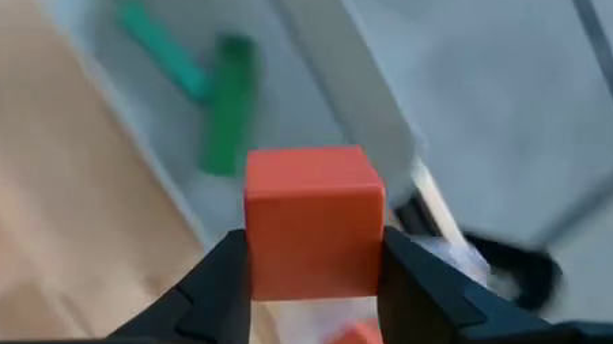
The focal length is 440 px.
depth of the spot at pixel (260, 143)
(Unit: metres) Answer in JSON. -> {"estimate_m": 0.313}
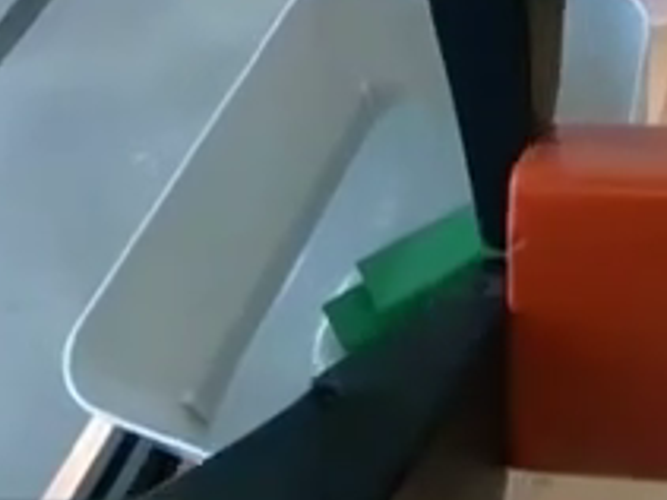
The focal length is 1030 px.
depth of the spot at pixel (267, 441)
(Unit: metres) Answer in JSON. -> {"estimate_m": 0.071}
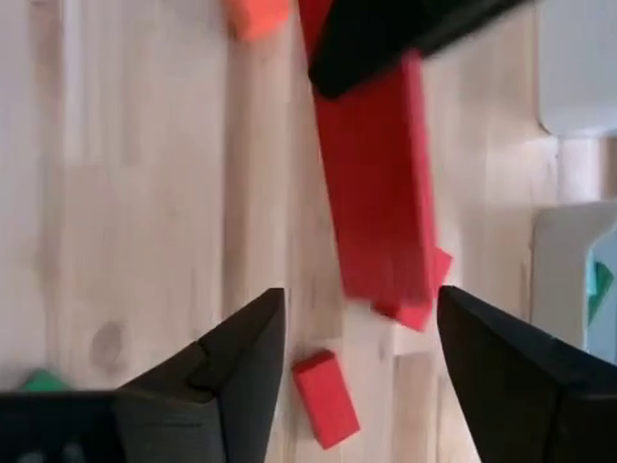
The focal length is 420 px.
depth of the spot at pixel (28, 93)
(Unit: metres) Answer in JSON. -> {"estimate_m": 0.231}
